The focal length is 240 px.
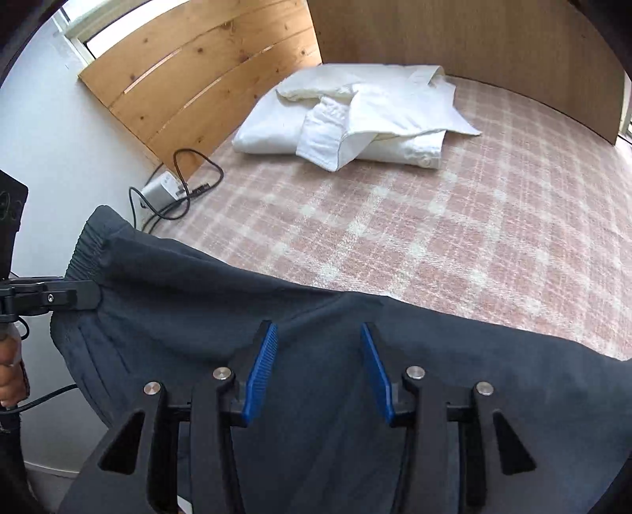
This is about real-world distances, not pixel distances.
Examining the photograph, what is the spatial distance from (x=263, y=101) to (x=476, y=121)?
0.854 ft

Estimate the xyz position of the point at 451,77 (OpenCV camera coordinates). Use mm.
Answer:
(187, -253, 222)

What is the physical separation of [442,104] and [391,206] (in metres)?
0.135

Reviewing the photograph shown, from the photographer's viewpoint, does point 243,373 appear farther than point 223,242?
No

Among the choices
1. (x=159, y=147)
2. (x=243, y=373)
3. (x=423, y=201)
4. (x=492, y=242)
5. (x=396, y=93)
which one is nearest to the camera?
(x=243, y=373)

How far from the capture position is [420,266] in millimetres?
131

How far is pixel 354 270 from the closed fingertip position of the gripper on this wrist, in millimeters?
41

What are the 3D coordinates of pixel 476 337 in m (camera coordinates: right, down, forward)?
(0.085, 0.041, 0.103)

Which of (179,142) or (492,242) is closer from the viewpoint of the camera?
(492,242)

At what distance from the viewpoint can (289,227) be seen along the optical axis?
0.181 metres

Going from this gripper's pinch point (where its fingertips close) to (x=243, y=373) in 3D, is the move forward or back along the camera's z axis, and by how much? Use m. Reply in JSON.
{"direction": "back", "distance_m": 0.054}

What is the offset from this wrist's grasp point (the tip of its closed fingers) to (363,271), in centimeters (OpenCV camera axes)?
(2.7, -3.0, 1.4)

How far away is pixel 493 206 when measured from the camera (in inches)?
5.02

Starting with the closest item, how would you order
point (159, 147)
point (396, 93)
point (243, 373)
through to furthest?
point (243, 373) → point (396, 93) → point (159, 147)

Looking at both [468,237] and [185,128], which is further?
[185,128]

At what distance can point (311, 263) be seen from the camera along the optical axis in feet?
0.522

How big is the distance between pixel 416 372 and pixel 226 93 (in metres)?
0.418

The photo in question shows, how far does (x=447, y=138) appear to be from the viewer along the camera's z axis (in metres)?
0.169

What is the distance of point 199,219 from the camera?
0.774ft

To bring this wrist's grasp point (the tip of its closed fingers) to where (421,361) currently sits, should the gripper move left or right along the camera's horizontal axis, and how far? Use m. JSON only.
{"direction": "right", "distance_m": 0.054}

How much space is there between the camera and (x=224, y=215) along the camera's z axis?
0.723 feet

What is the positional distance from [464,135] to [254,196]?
20.3 cm

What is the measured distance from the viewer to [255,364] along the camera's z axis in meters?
0.081

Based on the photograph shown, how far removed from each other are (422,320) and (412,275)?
0.088 feet

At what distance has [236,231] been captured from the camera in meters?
0.202

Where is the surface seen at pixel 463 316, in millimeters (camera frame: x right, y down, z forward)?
(79, 30, 110)

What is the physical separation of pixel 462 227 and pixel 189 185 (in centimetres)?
32.3
